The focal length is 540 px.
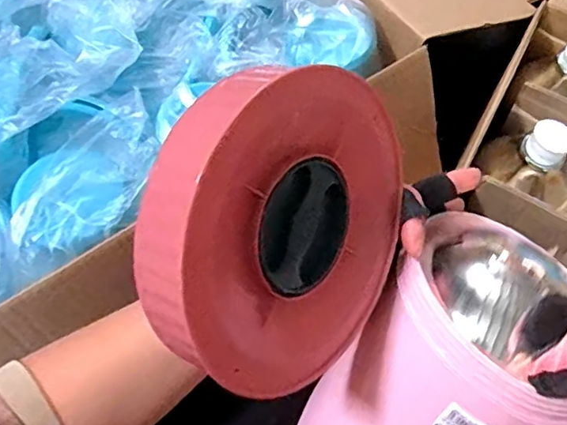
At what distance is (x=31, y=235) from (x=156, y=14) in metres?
0.271

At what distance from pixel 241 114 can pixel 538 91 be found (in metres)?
0.522

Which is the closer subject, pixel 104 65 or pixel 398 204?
pixel 398 204

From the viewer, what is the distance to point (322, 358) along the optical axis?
29.6cm

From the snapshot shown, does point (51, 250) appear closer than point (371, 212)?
No

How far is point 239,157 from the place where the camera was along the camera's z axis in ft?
0.735

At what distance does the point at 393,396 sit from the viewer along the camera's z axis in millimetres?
335

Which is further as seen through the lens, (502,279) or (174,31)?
(174,31)

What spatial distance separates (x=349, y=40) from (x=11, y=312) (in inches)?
15.89

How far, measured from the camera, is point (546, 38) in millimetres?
668

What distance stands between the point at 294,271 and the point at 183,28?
43.1cm

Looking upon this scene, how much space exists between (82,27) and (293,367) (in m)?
0.448

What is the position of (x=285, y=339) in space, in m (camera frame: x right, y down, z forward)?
(0.002, 0.060, 0.274)

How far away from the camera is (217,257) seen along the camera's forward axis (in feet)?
0.744

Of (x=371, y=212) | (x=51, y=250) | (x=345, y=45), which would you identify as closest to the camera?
(x=371, y=212)

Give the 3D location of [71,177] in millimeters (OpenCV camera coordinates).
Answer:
(-191, -35, 516)

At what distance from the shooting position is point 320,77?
0.246 metres

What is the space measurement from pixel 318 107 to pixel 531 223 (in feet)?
1.382

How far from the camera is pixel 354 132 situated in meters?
0.281

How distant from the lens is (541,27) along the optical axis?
66.5 cm

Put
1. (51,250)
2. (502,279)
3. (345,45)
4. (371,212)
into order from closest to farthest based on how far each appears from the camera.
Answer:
(371,212) → (502,279) → (51,250) → (345,45)

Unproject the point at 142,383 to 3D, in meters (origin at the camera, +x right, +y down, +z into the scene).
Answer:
(-0.083, 0.101, 0.354)

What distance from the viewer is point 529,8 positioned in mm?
656
